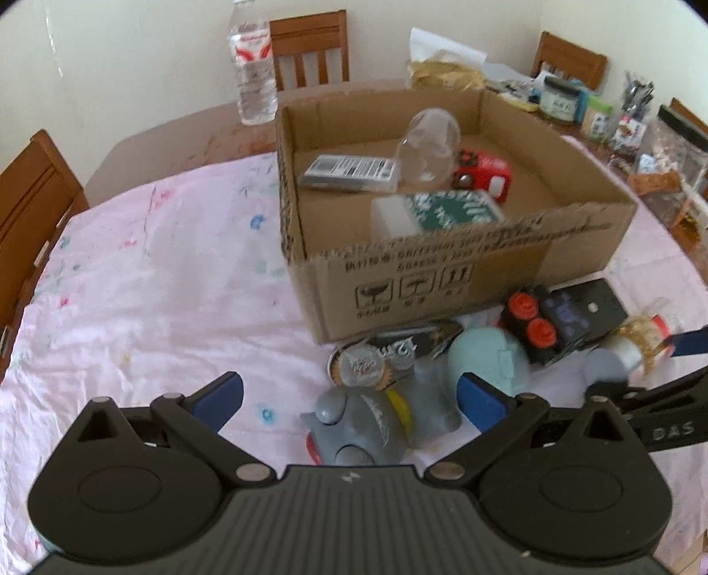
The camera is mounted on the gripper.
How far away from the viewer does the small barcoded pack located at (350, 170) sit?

27.6 centimetres

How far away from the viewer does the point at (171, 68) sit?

84.8 centimetres

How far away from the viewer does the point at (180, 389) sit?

18.6 centimetres

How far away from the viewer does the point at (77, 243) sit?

29.3 centimetres

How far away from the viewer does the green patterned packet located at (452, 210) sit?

19.4 centimetres

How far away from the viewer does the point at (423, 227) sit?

18.5 centimetres

